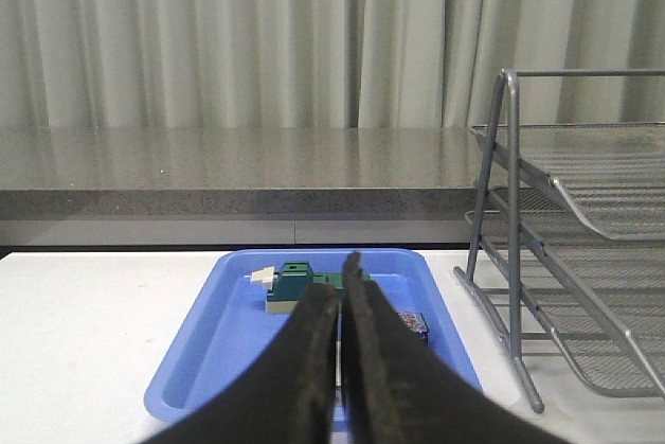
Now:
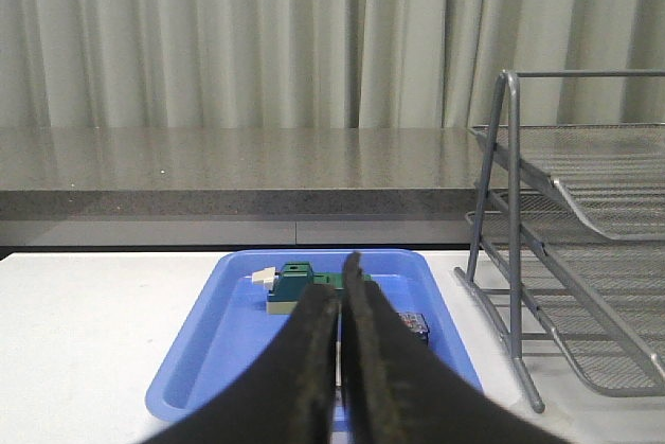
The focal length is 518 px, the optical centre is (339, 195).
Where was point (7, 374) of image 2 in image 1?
[6, 374]
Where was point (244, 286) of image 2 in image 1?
[243, 286]
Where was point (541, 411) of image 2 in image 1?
[541, 411]
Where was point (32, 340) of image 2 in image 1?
[30, 340]
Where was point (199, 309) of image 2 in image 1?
[198, 309]
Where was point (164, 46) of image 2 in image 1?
[163, 45]
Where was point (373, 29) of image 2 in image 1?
[372, 28]
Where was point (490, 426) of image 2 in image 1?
on the gripper
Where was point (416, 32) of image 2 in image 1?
[416, 31]
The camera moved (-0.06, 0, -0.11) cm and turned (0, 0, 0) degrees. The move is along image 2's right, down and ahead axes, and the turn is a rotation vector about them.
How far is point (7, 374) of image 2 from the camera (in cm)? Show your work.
Match in image 1: (6, 374)
Lens distortion: small
With the camera's turn undone = (6, 374) rotated by (0, 0, 0) degrees = (6, 374)
Disparity in x = 6 − 7 = -1 px, too small to triangulate
Estimated depth ≈ 48.3 cm
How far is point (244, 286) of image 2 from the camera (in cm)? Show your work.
Match in image 1: (243, 286)
Lens distortion: small
With the camera's turn undone = (243, 286) rotated by (0, 0, 0) degrees = (243, 286)
Disparity in x = 243 − 244 = -1 px, too small to triangulate
Estimated depth ≈ 64.2 cm
